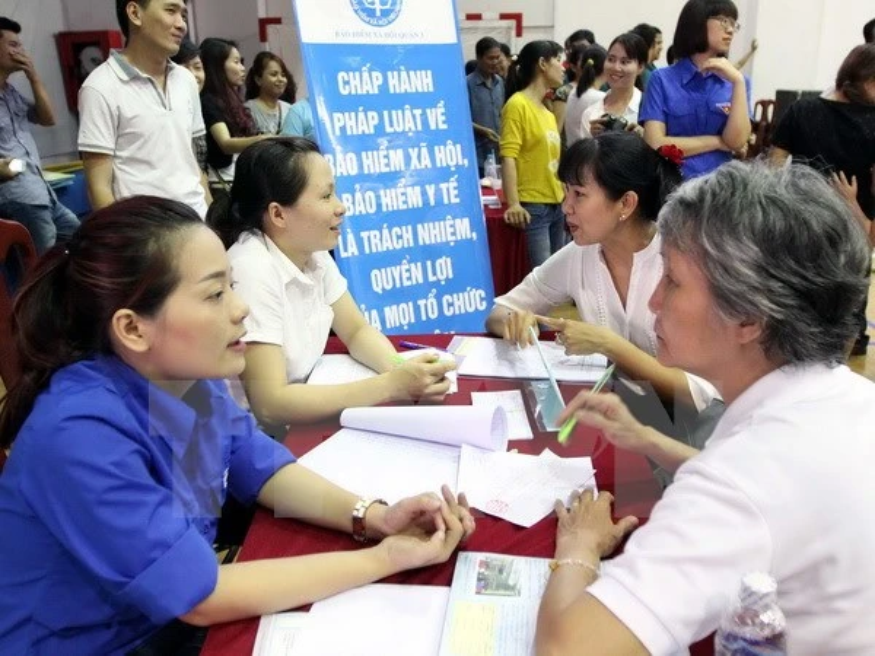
I want to know how far the young woman with ponytail at pixel (304, 292) is from the camera. Use meters. Just the number. 2.14
